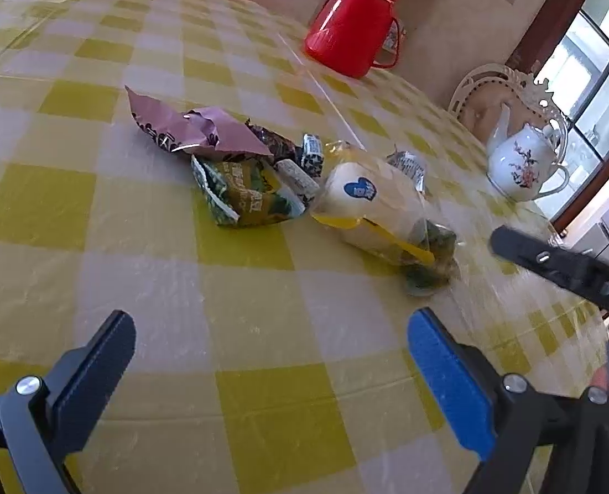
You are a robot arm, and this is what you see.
Looking at this photo, what's the depth of the spot at [359, 188], in millimetres?

208

Range to the green printed pouch at [243, 195], in millimetres?

185

How much more remote from the camera is the point at [304, 62] than the point at [200, 156], in millimetres?

327

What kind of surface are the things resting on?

They are on a table covered with a checked, shiny tablecloth.

From where this photo was taken, how far away is the crumpled mauve foil wrapper at [185, 128], in millimetres?

192

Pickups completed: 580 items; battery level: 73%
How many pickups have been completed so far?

So far, 580 items have been picked up.

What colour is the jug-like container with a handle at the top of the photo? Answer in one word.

Red

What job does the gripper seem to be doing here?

Probably picking up wrappers and packets

